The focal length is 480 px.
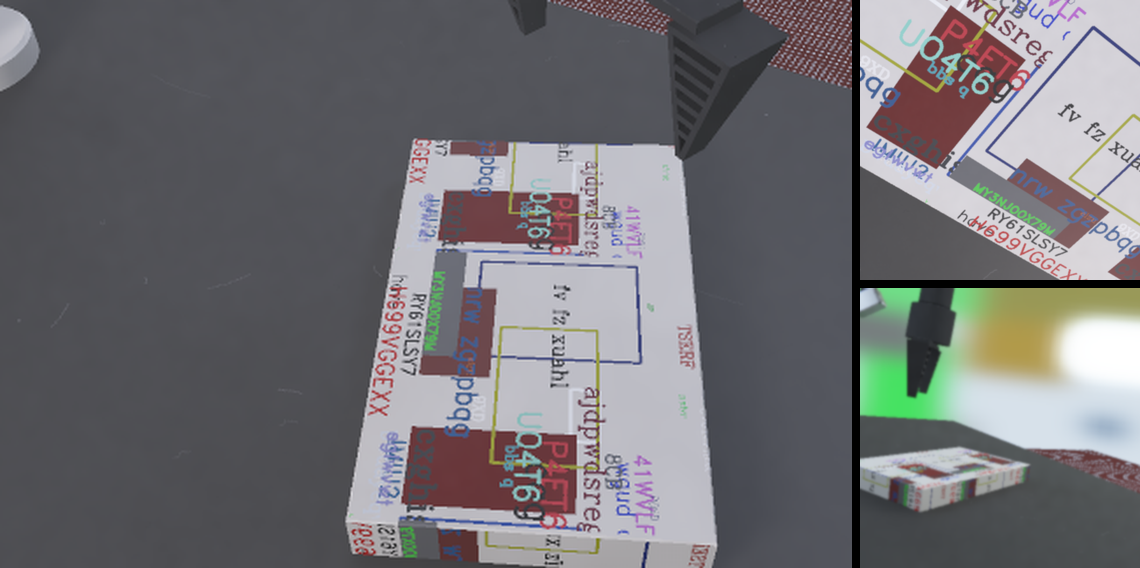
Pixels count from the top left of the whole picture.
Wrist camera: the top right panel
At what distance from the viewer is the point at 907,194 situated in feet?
0.935

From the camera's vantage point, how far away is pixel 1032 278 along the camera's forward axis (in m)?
0.318

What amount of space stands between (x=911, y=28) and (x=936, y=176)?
0.250 feet

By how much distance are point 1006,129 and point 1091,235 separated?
81 millimetres

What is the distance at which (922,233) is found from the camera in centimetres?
30.0

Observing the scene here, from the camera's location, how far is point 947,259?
311 millimetres

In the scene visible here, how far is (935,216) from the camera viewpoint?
0.293m

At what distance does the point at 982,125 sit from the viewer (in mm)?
229

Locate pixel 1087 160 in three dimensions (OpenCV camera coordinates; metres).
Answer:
(0.043, 0.010, 0.238)

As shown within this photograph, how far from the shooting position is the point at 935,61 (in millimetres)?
213

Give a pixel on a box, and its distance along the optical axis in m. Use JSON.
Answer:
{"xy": [1038, 115], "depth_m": 0.226}

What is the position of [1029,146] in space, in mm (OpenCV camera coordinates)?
(14, 3, 235)

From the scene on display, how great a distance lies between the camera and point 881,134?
0.233 m
